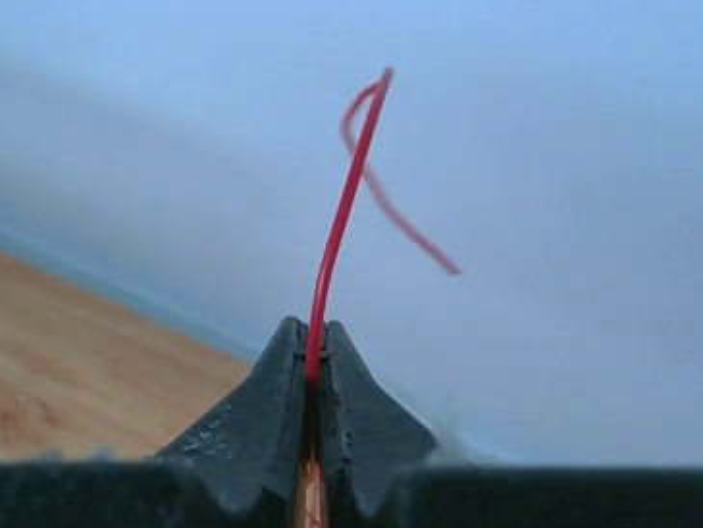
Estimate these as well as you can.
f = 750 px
1. Report the depth value at the spot at <18, 251>.
A: 129.8 cm B: 217.1 cm C: 77.6 cm
C
2. Report the depth value at the spot at <690, 93>.
A: 43.7 cm B: 71.7 cm C: 26.6 cm
A
3. Report the depth value at the spot at <551, 280>.
A: 12.5 cm B: 56.8 cm C: 5.9 cm D: 26.7 cm
B
4. Report the depth value at the spot at <197, 263>.
A: 111.4 cm B: 71.0 cm C: 174.6 cm
B
5. Report the depth value at the spot at <678, 39>.
A: 41.8 cm B: 88.7 cm
A
6. Report the depth value at the spot at <376, 232>.
A: 60.0 cm B: 32.8 cm
A
